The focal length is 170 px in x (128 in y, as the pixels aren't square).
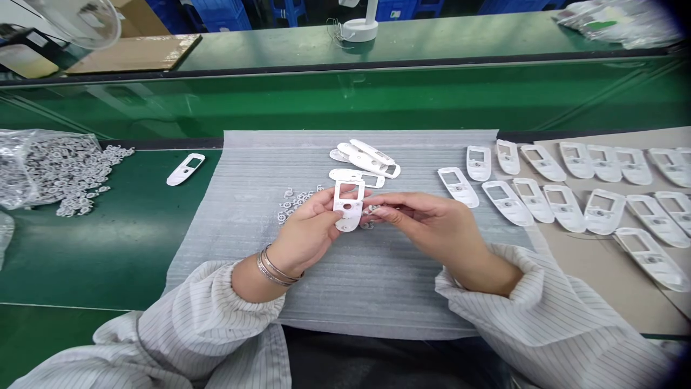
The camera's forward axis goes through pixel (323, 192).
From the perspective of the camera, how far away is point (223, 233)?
27.3cm

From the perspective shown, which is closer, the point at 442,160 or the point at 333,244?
the point at 333,244

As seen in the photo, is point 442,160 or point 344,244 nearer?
point 344,244

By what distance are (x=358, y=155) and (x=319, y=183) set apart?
0.091 metres

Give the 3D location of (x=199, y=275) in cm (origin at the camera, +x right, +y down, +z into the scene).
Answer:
(-13.3, 11.9, 18.1)

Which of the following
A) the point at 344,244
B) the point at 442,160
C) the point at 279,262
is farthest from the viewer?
the point at 442,160

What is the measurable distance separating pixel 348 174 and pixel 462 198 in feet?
0.612

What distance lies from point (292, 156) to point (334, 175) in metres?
0.101

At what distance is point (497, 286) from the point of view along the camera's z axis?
0.146 m

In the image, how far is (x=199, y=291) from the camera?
162 millimetres

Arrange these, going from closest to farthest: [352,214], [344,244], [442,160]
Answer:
[352,214]
[344,244]
[442,160]

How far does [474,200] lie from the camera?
0.263m

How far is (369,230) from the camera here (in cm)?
25.7

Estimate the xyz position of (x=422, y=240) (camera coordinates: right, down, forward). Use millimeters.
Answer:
(94, 61, 158)

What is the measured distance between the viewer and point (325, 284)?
0.227m

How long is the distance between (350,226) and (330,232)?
2.9 cm

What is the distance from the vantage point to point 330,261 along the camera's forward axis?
0.239 m

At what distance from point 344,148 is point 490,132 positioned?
0.924 ft

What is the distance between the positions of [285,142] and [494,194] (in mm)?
385

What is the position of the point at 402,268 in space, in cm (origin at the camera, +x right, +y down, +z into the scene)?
(10.9, 14.0, 23.1)

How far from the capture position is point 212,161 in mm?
333

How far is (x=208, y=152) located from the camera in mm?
342
